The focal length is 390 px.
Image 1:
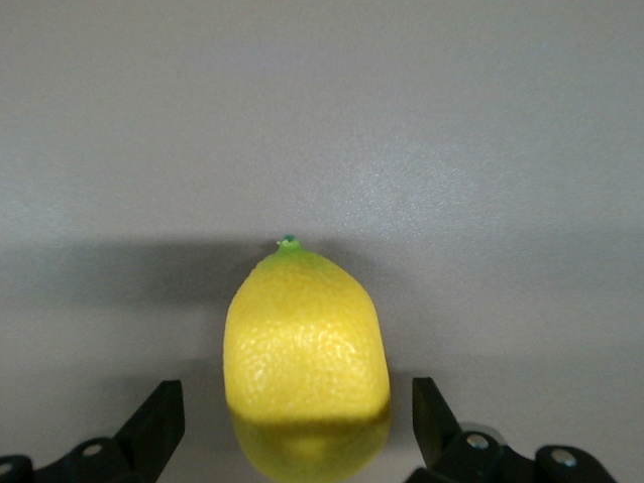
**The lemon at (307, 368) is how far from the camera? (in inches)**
4.7

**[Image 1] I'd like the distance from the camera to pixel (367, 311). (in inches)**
5.3

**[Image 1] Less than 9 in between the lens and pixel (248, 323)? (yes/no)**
yes

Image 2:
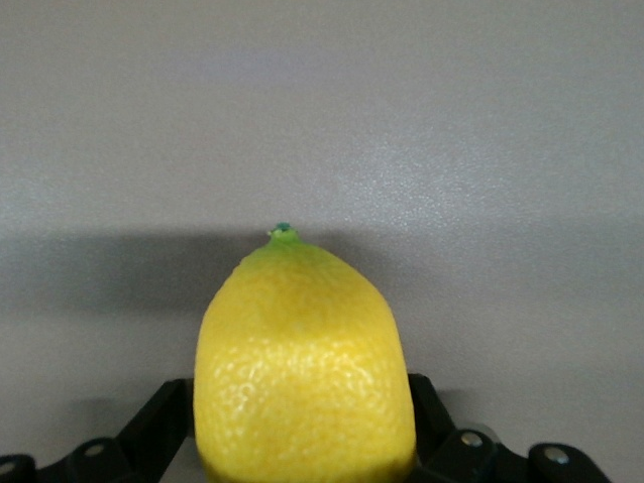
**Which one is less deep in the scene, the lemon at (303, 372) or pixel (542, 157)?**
lemon at (303, 372)

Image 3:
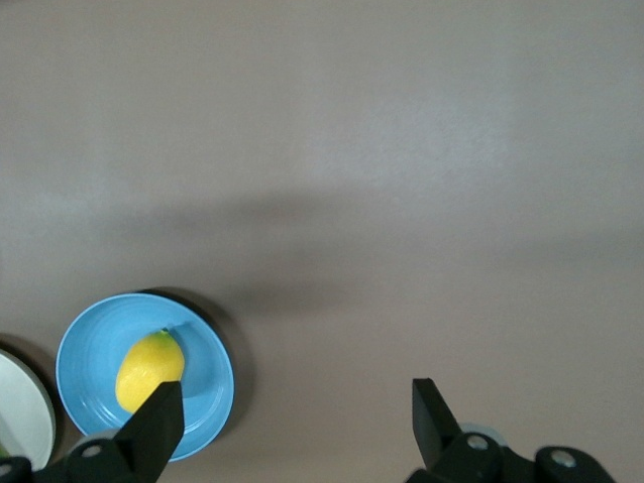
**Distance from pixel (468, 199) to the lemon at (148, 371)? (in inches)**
14.3

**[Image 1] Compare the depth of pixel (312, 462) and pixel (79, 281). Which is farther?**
pixel (79, 281)

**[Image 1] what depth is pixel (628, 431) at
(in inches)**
7.0

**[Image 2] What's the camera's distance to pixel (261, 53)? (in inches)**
5.5

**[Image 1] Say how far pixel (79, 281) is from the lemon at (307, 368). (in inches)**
4.8

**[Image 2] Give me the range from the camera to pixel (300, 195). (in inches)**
5.5

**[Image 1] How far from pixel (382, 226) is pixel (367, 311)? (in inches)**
2.0

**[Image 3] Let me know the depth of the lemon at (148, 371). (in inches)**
15.1

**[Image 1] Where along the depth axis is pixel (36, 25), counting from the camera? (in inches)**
6.8

